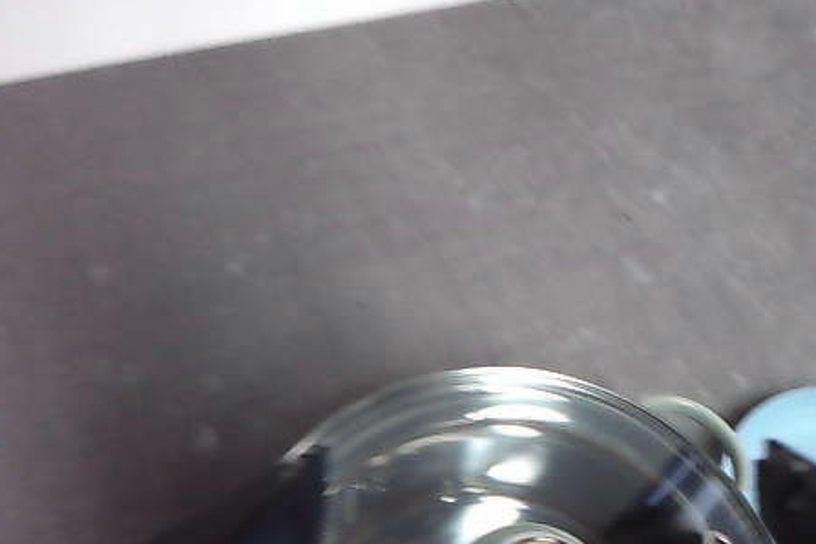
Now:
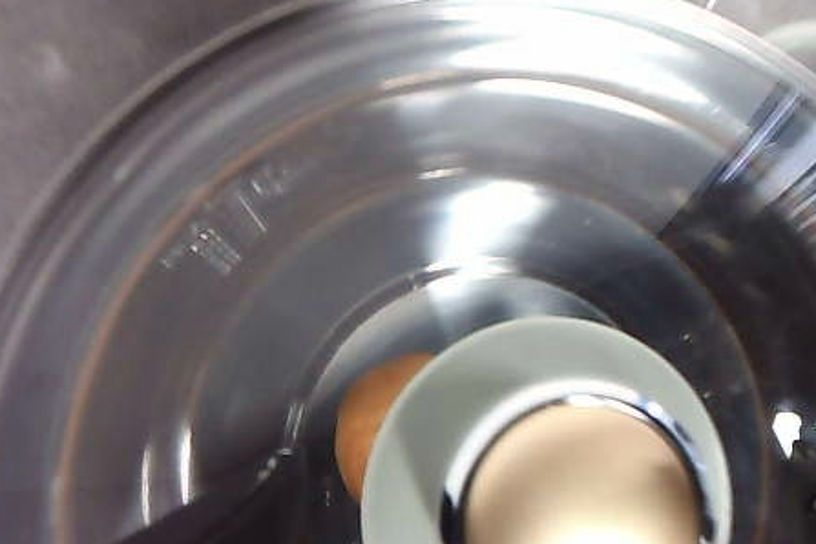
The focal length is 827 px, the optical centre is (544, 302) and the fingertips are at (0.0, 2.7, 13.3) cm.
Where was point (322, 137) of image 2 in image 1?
[398, 459]
